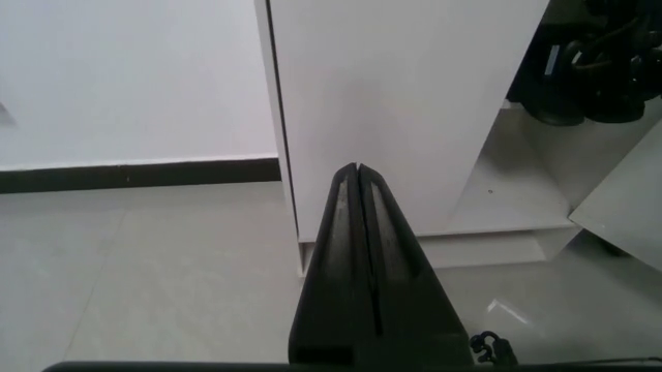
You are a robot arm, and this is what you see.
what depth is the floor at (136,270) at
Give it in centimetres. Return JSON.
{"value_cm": 64.1}

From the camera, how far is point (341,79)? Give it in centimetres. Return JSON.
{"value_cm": 31.9}

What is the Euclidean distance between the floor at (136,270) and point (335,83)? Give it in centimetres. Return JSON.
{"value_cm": 55.4}

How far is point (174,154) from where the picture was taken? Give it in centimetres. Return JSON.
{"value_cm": 70.1}

